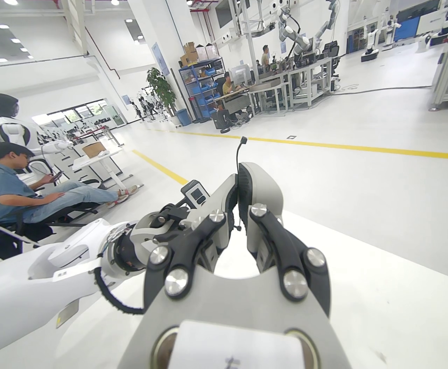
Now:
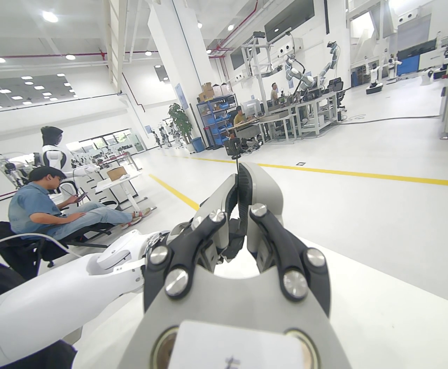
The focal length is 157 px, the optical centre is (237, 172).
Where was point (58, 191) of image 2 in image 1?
[29, 170]
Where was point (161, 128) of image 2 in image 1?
[140, 99]
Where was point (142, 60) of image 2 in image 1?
[108, 11]
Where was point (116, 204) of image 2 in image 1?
[99, 182]
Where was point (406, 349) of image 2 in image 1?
[401, 325]
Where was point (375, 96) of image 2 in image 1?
[370, 64]
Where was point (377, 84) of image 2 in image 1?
[373, 50]
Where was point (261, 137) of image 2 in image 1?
[251, 109]
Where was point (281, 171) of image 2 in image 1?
[272, 145]
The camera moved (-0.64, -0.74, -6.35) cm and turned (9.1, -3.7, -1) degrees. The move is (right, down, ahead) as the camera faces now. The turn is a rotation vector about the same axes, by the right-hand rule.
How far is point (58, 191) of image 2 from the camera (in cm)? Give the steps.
Match in image 1: (29, 170)
Lens distortion: small
Corrected for the turn = (29, 170) rotated by (-9.1, 3.7, 1) degrees = (53, 191)
Parallax in x = 53 - 58 = -5 px, too small to triangulate
Depth by eye ≈ 199.0 cm
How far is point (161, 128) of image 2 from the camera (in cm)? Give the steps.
Match in image 1: (140, 99)
Lens distortion: small
Corrected for the turn = (140, 99) rotated by (-9.1, 3.7, 1) degrees = (159, 128)
Parallax in x = 159 - 161 = -2 px, too small to triangulate
Depth by eye ≈ 724.0 cm
